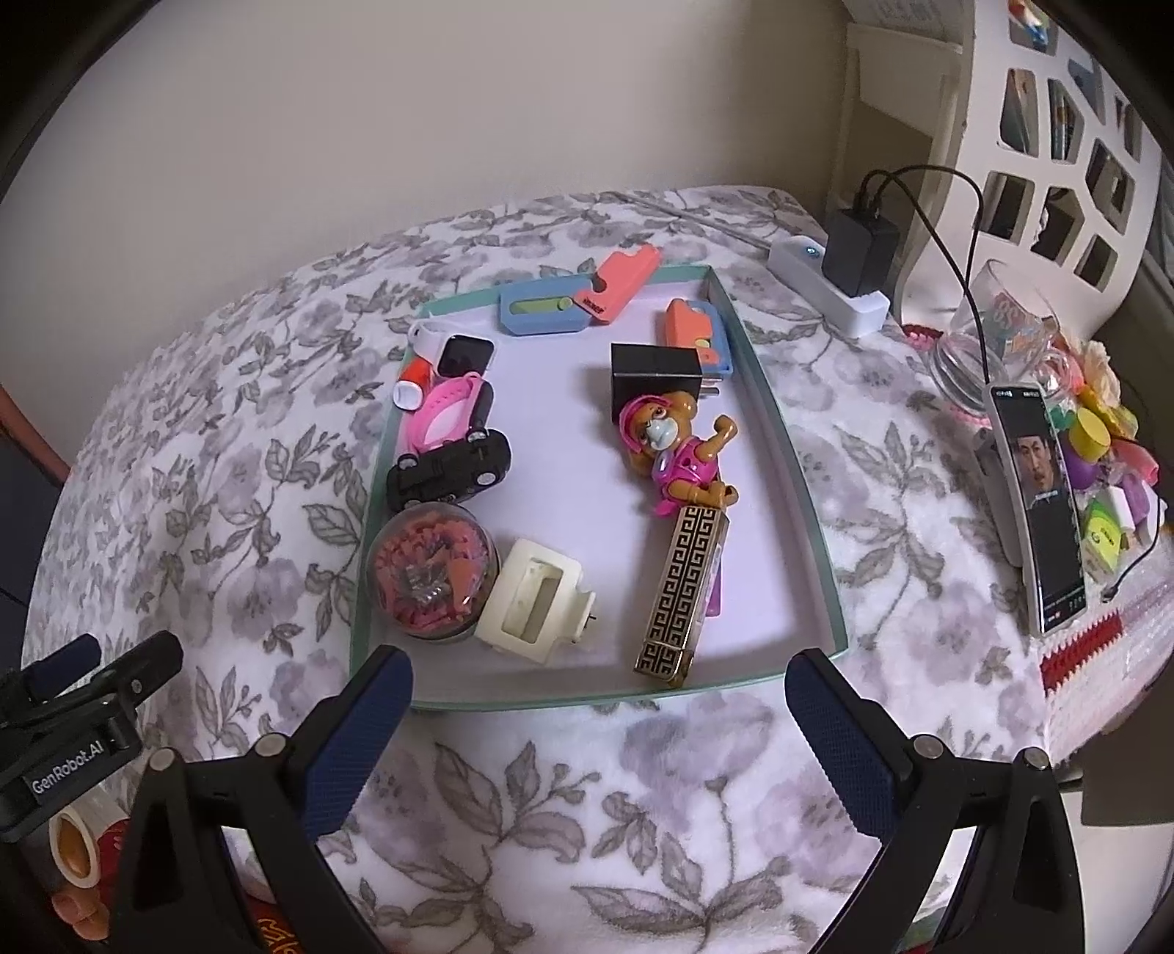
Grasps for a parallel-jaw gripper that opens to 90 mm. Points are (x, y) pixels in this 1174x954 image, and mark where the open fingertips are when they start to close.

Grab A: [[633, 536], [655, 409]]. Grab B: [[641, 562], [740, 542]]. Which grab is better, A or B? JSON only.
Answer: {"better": "B", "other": "blocked"}

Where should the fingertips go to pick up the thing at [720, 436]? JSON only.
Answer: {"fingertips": [[640, 549], [743, 584]]}

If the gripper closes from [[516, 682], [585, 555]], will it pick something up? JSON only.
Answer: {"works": true}

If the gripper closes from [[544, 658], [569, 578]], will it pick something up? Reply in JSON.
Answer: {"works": false, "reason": "too_narrow"}

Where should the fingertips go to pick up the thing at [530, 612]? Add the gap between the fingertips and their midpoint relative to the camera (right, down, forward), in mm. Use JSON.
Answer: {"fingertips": [[500, 685], [592, 550]], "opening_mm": 81, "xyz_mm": [-23, 48, 214]}

